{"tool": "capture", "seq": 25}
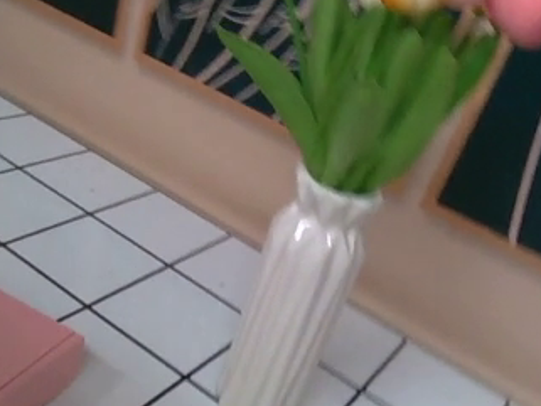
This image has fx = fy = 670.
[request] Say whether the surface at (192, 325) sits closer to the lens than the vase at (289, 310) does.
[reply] no
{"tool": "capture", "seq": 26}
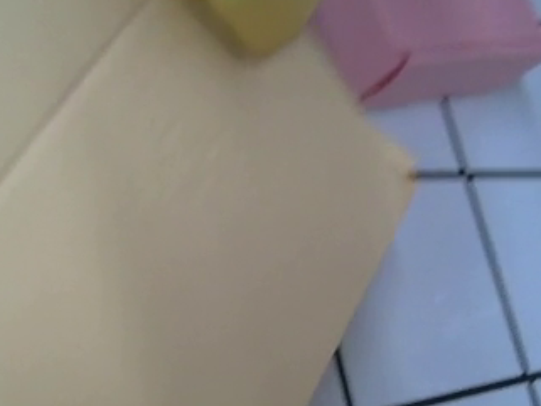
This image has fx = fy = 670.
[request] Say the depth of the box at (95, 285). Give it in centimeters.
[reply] 13.3 cm or so.
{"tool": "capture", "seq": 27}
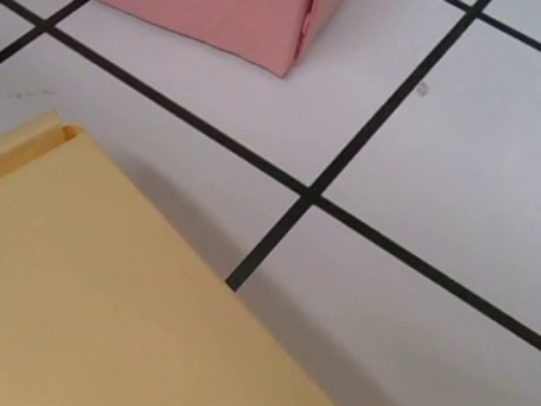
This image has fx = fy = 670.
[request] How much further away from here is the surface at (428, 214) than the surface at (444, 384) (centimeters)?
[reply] 2.8 cm.
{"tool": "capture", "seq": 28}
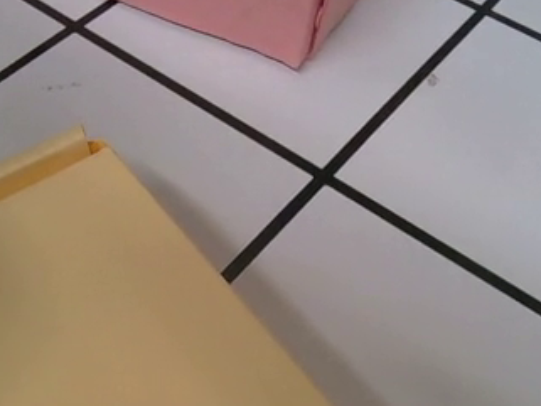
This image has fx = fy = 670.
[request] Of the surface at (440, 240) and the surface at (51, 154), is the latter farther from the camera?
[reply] no
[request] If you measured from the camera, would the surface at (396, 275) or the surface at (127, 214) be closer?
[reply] The surface at (127, 214) is closest.
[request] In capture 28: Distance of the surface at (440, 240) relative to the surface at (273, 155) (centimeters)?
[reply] About 5.3 cm, straight-line.
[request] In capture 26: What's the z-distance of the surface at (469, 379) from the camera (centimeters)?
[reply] Roughly 28.0 cm from the viewpoint.
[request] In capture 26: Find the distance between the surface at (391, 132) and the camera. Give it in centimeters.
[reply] Depth: 31.5 cm.
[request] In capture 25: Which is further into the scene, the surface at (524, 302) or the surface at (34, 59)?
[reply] My answer is the surface at (34, 59).
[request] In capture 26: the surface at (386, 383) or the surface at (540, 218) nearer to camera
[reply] Closer: the surface at (386, 383)
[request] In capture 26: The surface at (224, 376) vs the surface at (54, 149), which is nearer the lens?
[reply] The surface at (54, 149) is the nearer one.
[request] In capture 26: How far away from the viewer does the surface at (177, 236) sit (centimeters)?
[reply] About 14.6 cm from the camera.
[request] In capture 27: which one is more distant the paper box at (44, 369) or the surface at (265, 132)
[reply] The surface at (265, 132) is deeper.
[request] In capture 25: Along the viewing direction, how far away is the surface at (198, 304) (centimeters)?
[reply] It's about 54.9 cm away.
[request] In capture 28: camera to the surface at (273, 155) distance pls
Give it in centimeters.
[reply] 19.5 cm or so.
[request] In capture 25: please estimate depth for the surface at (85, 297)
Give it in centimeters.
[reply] Somewhere near 51.2 cm.
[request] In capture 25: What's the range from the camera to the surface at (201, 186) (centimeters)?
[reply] Close to 71.9 cm.
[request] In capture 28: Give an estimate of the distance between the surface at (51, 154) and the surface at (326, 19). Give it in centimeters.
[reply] Just about 10.8 cm.
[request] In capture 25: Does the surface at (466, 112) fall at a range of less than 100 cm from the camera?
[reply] yes
